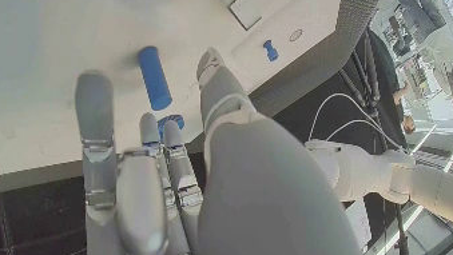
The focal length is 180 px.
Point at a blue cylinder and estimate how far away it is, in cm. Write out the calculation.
Location: (158, 92)
Edge pixels: (145, 48), (163, 109)
Span in the image = √((163 - 145)² + (109 - 48)²) = 64 px
Actual span ≈ 4.3 cm
Depth = focal length · actual span / span in the image = 180 · 4.3 / 64 = 12.1 cm
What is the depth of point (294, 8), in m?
0.17
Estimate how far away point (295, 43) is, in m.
0.25
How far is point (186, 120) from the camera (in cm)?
32.6
